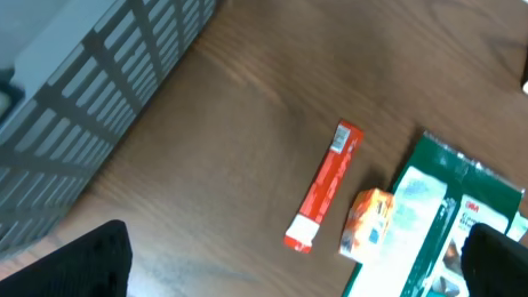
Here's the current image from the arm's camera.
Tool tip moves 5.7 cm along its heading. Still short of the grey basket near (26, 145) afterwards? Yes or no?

Yes

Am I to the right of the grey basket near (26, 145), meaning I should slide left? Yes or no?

Yes

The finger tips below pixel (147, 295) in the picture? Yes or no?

No

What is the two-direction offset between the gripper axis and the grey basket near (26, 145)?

15.4 cm left, then 3.6 cm down

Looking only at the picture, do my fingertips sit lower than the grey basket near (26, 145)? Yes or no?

Yes

